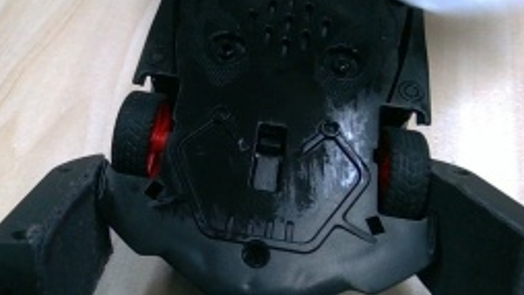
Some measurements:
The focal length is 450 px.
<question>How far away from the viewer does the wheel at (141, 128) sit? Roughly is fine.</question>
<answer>Approximately 8 centimetres.</answer>
